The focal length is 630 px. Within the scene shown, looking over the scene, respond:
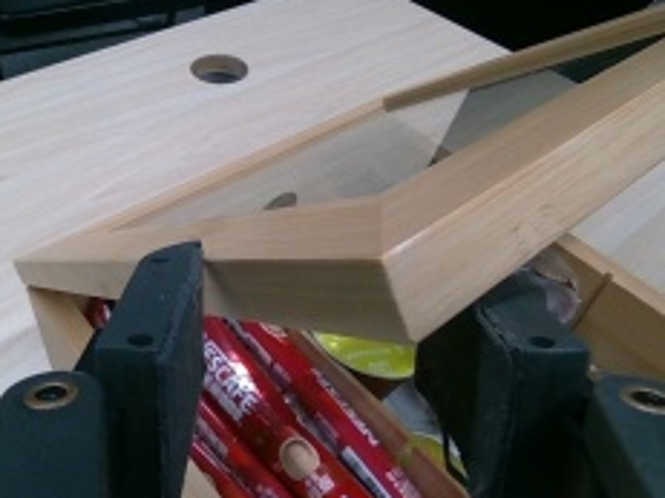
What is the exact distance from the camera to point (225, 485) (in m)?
0.215

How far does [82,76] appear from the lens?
1.639 feet

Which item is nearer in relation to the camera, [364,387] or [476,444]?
[476,444]

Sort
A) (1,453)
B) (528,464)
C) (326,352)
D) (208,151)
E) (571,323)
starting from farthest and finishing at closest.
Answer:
(208,151), (571,323), (326,352), (528,464), (1,453)

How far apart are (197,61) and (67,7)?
657mm

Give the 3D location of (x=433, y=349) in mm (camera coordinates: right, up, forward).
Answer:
(15, -15, 98)

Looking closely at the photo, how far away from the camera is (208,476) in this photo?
217mm

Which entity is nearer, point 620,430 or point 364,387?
point 620,430

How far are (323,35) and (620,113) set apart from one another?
522 mm

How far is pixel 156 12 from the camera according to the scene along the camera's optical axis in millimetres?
1129

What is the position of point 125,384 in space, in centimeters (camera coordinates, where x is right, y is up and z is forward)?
(-2.4, -1.6, 7.0)

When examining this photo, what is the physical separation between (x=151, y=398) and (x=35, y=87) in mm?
488

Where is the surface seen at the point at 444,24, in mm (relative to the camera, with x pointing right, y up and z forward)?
(109, 223, 642)

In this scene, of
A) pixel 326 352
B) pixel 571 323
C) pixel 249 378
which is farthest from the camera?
pixel 571 323

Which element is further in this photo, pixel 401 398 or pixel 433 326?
pixel 401 398

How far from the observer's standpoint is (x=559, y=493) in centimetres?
7.8

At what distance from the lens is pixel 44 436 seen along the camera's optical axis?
5.9 cm

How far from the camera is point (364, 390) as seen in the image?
0.241 meters

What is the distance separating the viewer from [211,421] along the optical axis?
0.744 feet

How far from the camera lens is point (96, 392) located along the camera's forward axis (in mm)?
67

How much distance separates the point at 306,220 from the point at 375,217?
0.049ft

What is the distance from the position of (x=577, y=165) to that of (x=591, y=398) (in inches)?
1.67

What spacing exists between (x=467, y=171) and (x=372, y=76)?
47.4 cm
